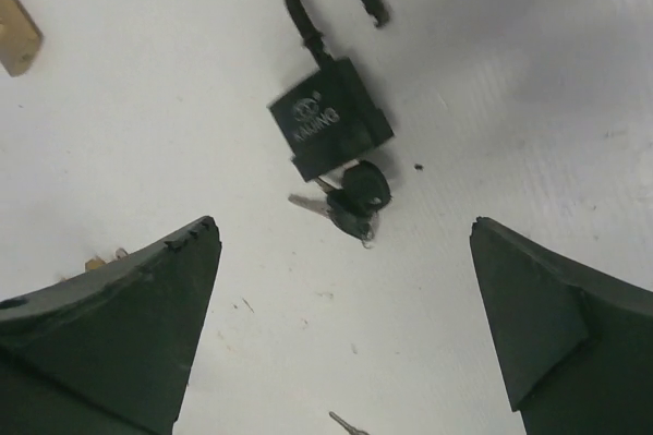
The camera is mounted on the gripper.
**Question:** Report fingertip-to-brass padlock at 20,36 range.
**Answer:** The brass padlock at 20,36 lies roughly 33.4 cm from the fingertips.

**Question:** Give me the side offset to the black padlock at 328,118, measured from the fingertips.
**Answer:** The off-center distance of the black padlock at 328,118 from the gripper centerline is 1.0 cm left.

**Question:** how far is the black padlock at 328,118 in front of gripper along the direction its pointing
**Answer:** Along where the gripper points, the separation between its tips and the black padlock at 328,118 is 7.6 cm.

